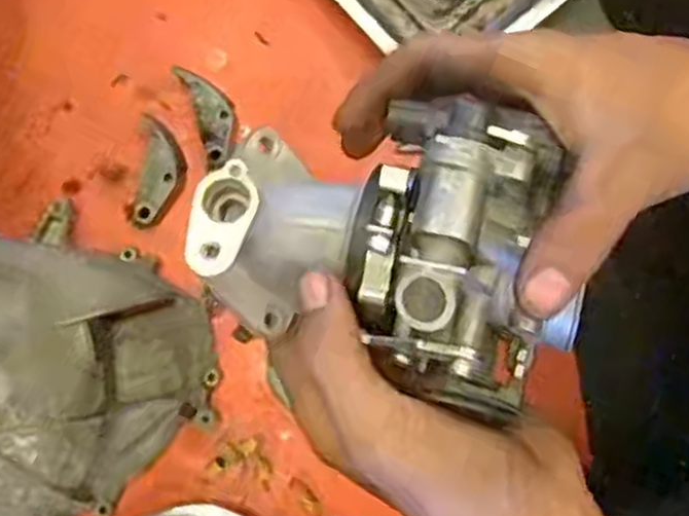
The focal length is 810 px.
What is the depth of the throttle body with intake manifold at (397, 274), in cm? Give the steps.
Endpoints: (217, 302), (578, 302)
True size: about 12.0 cm
Size in the image = 578 - 217 = 361 px
Distance from the camera = focal length * true size / size in the image = 810 * 12.0 / 361 = 26.9 cm
